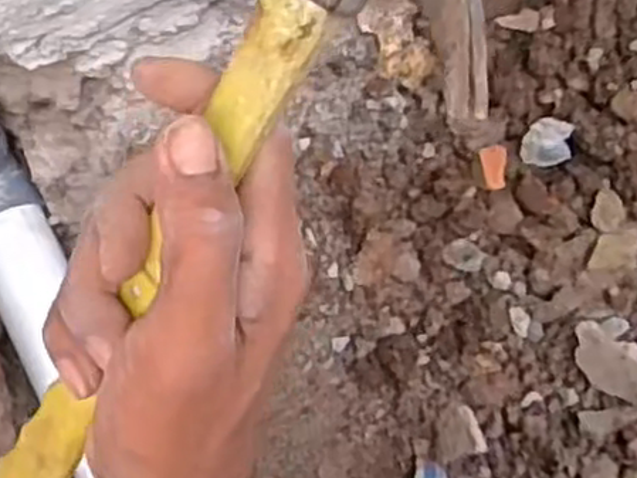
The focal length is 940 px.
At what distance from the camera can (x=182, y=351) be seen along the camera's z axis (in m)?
0.254

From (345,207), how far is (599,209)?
150 millimetres

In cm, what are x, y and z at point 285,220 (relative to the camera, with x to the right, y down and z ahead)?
(-1.0, -0.6, 28.3)

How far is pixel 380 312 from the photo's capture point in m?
0.599

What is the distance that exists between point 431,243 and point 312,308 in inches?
3.40

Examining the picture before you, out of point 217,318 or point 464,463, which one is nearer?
point 217,318

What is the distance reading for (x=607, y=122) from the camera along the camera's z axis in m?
0.539

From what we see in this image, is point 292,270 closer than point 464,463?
Yes

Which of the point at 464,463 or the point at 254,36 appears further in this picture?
the point at 464,463

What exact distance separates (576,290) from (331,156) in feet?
0.540

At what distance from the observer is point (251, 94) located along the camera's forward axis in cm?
27.0

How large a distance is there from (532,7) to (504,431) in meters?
0.248

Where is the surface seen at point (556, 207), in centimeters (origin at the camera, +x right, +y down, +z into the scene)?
(13.9, -2.0, 56.7)

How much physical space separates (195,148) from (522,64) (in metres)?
0.353

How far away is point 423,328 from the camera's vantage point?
23.36 inches

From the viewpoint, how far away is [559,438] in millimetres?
563

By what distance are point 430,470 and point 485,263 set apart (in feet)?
0.417

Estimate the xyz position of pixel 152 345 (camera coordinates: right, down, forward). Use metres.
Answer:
(-0.045, 0.028, 0.254)

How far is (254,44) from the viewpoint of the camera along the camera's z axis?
0.266 m

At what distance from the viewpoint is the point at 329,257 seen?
605mm

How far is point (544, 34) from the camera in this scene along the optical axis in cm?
55.0
